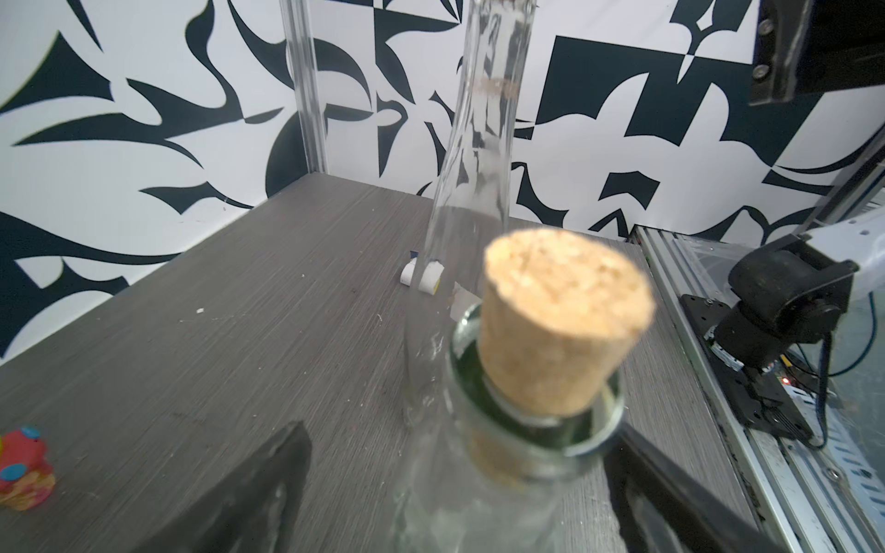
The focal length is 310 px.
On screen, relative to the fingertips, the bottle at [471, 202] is higher.
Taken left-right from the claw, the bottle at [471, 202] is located 0.011 meters to the right.
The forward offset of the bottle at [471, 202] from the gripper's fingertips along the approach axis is 0.098 meters.
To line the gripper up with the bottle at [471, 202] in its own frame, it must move 0.042 meters up.
